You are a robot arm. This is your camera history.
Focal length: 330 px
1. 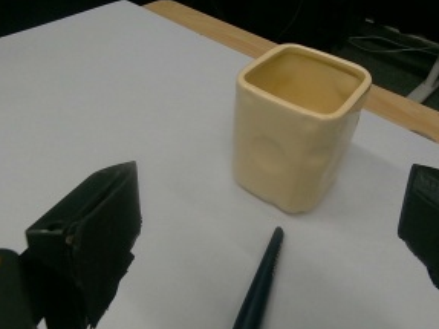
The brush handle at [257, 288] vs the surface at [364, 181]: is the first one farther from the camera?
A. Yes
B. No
B
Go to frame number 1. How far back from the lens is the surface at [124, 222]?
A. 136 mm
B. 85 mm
B
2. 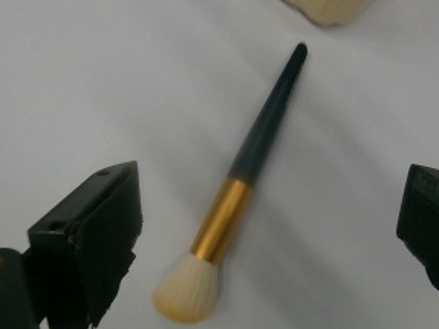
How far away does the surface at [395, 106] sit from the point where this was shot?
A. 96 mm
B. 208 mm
B
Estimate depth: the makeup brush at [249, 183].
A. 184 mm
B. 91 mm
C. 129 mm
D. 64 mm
A
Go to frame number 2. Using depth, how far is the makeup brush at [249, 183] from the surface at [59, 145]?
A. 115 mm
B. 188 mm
A
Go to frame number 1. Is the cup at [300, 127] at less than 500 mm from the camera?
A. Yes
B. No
A
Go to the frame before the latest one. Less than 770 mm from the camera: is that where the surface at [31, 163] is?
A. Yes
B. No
A
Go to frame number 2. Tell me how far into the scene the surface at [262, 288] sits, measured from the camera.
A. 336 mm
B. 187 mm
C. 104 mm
B
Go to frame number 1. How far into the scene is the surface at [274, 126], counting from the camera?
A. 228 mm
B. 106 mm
A
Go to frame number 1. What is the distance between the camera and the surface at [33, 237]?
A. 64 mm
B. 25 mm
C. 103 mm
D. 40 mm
A
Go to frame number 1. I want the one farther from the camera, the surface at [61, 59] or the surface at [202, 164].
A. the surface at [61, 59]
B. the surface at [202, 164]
A
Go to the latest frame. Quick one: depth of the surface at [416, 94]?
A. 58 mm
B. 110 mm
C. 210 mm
C
